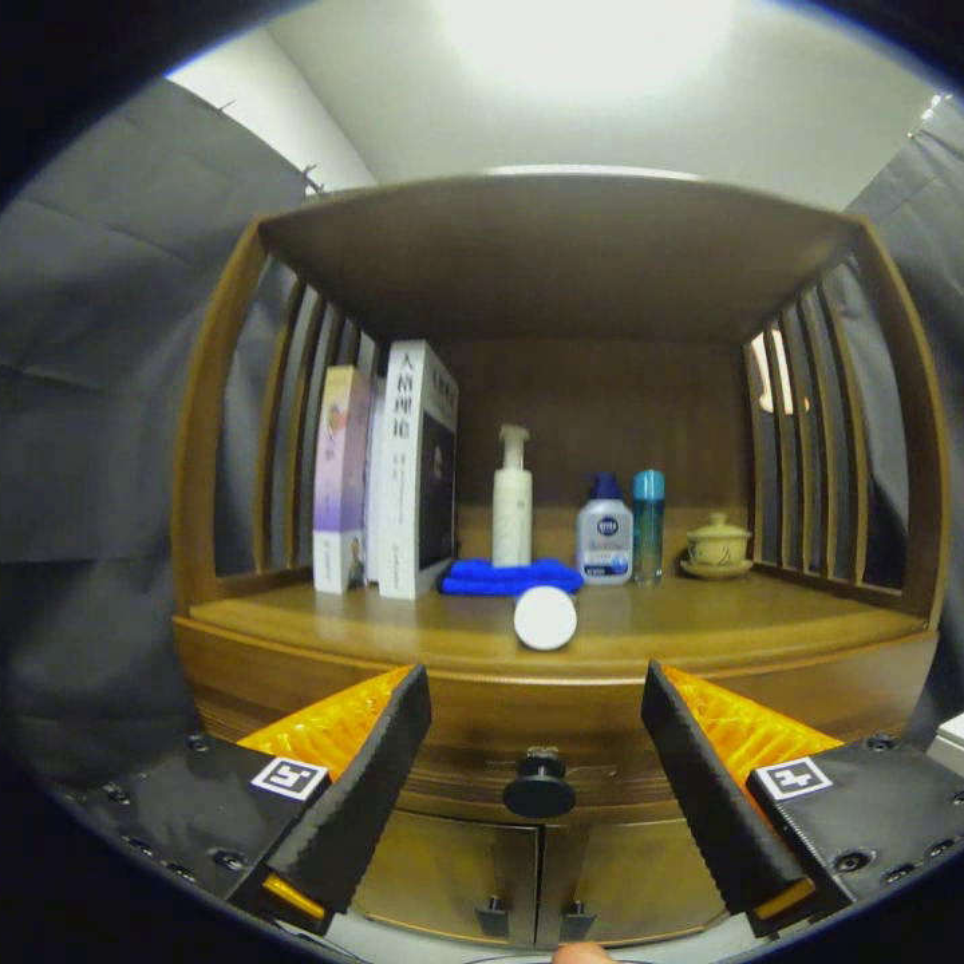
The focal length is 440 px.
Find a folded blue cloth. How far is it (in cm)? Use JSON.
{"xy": [508, 577], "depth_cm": 41.5}
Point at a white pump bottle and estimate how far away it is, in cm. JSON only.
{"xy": [512, 498], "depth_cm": 48.3}
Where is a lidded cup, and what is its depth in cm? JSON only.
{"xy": [718, 546], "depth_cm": 48.1}
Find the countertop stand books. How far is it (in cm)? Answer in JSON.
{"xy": [396, 469], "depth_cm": 38.2}
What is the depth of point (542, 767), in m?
0.195
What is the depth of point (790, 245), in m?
0.310
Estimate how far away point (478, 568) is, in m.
0.416
